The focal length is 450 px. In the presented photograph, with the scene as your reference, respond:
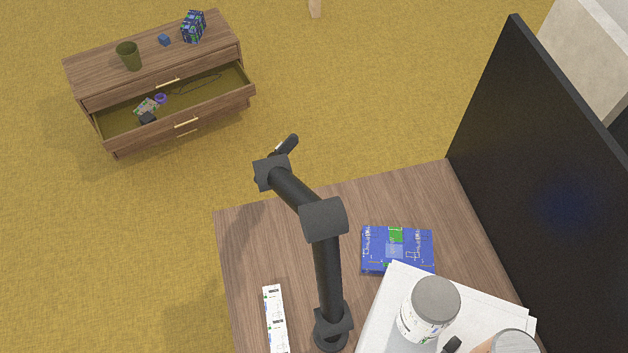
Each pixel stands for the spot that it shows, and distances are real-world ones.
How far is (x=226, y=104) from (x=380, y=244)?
3.513 feet

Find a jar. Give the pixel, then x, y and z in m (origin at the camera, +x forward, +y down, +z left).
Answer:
(428,309), at (0.600, 0.177, -0.153)

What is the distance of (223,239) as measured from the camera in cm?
127.0

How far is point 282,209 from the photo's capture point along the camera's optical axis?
1321 mm

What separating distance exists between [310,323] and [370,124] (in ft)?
4.430

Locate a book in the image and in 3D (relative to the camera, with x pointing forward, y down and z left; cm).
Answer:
(396, 247), at (123.2, 19.5, -22.6)

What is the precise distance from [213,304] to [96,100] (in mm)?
955

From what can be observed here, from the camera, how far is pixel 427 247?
1233 mm

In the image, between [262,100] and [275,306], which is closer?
[275,306]

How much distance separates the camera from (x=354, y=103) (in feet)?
7.777

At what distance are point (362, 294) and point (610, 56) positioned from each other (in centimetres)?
142.2

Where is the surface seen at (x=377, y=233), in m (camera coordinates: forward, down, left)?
(1.254, 0.159, -0.177)

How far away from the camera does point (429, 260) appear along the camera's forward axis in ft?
3.981

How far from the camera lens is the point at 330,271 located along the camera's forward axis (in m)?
0.844

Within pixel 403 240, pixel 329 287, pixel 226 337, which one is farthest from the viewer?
pixel 226 337

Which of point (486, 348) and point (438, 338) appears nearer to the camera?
point (486, 348)

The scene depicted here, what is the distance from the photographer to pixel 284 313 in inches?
44.24

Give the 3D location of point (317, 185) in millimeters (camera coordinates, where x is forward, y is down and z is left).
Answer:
(2104, 41, -15)

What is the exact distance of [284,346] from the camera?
1.082m
